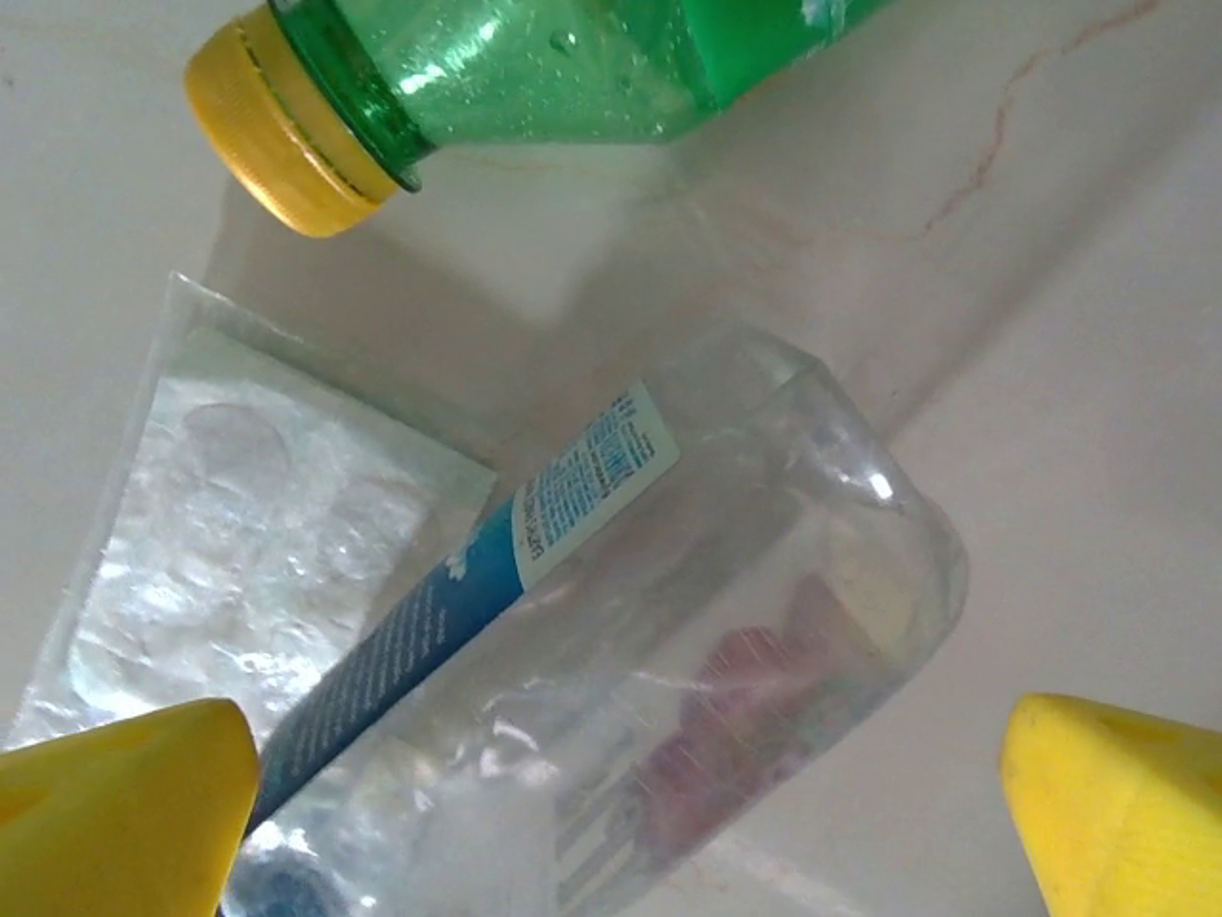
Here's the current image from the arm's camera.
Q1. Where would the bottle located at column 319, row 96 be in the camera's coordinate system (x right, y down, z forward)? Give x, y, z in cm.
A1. (-3.9, -4.8, 9.9)

